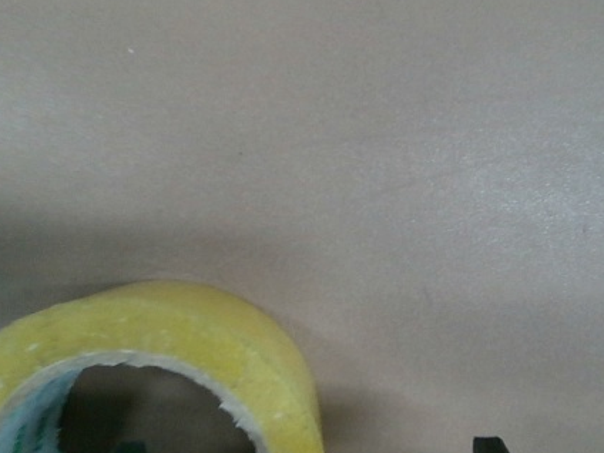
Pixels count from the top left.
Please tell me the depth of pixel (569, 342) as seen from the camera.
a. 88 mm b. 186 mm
b.
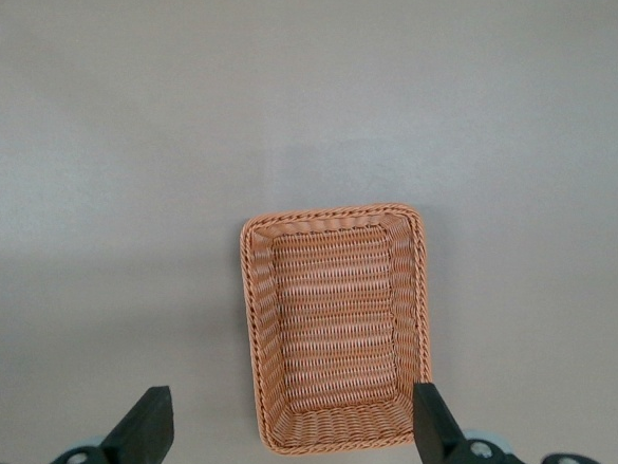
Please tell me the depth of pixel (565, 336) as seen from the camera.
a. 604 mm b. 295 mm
a.
